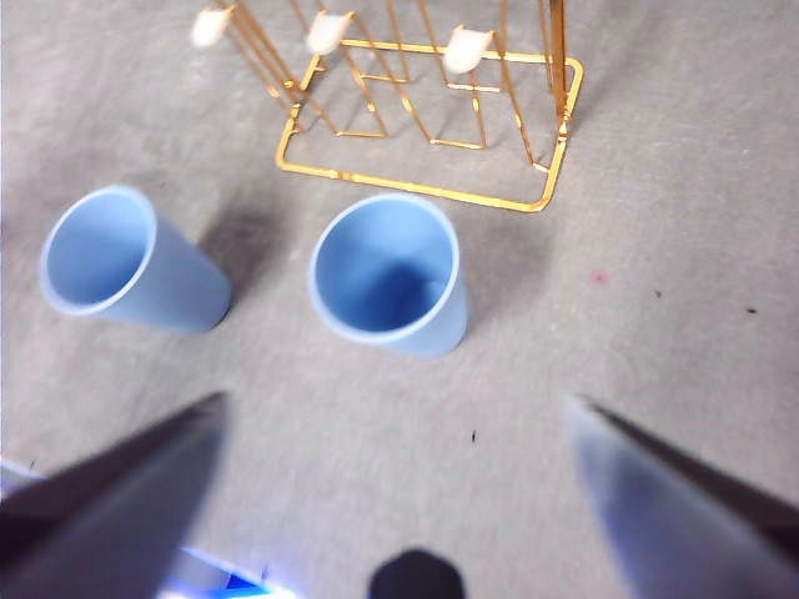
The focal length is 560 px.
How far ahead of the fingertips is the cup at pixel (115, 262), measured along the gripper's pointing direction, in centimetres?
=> That'd be 27 centimetres.
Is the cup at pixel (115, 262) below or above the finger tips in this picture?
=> In the picture, the cup at pixel (115, 262) is above the finger tips.
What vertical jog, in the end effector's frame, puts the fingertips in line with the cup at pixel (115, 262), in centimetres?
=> Move 5 centimetres down.
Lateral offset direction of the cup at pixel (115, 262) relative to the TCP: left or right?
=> Left, that's it.
